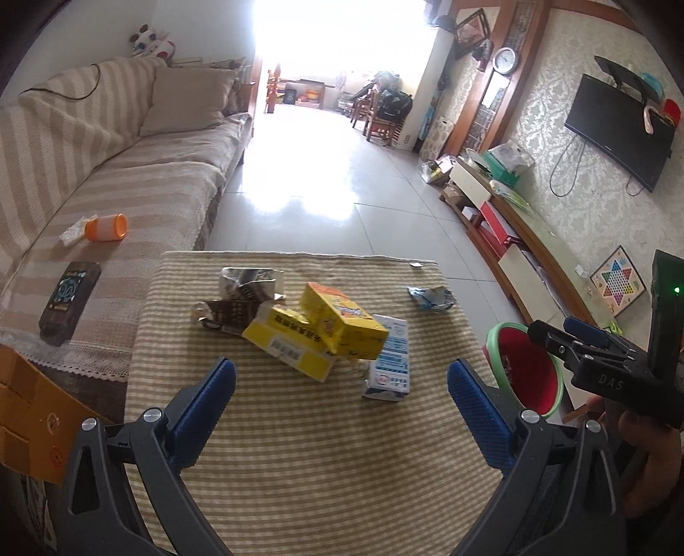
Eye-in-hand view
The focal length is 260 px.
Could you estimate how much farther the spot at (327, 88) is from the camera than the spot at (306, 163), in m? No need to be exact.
1.6 m
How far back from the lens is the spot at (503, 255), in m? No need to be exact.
1.3 m
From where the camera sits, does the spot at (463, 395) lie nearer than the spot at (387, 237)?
yes
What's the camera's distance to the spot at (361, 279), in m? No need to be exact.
0.5 m
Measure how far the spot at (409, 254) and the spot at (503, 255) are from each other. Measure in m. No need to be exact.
0.6 m
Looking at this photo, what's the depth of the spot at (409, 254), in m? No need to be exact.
1.3 m
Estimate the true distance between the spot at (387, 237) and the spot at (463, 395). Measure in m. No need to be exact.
1.3 m
